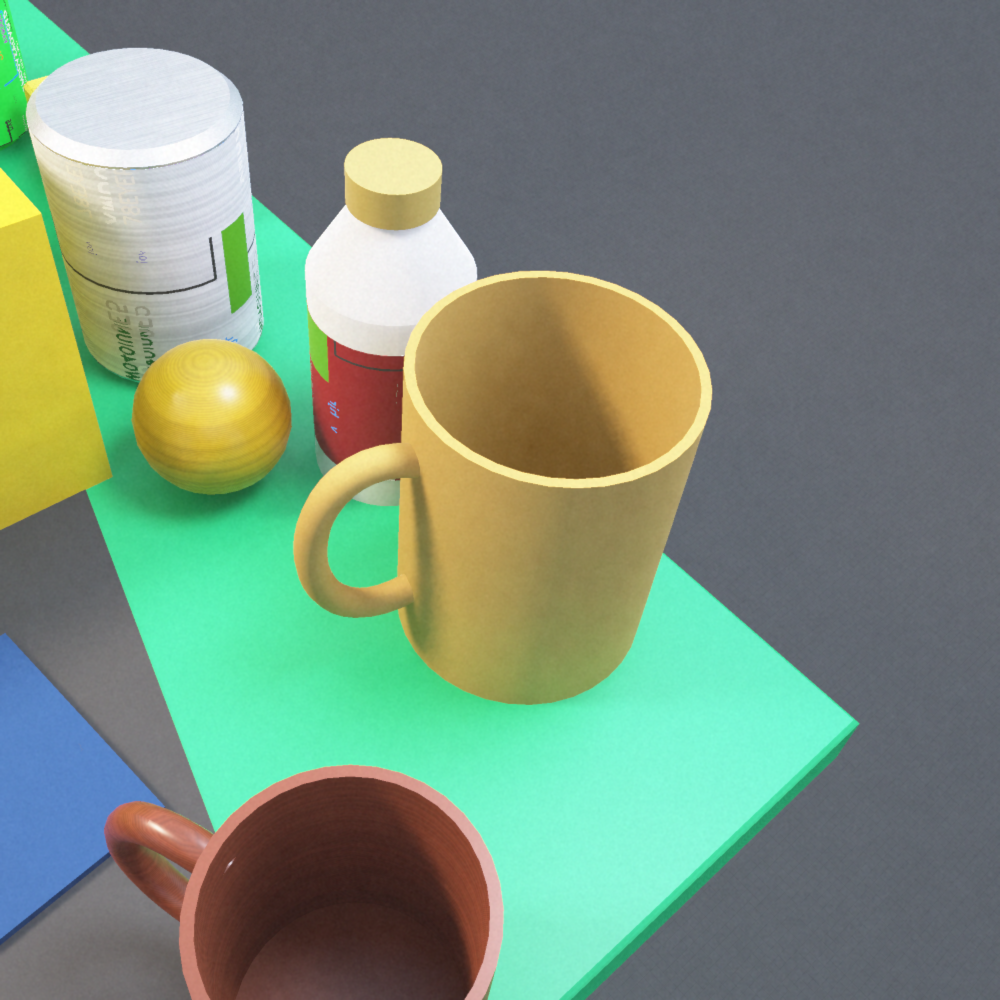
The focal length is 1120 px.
the ball at (x=211, y=416) compared to the mug at (x=323, y=890), nearer:
The mug
distance camera to the can at (x=149, y=202):
38.6 centimetres
3D distance between the mug at (x=323, y=890) and the ball at (x=211, y=416):
16.2 centimetres
viewer distance to the spot at (x=335, y=739):
36.4 centimetres
depth of the bottle at (x=376, y=298):
35.5 centimetres
farther from viewpoint the spot at (x=46, y=465) vs the spot at (x=614, y=920):
The spot at (x=46, y=465)
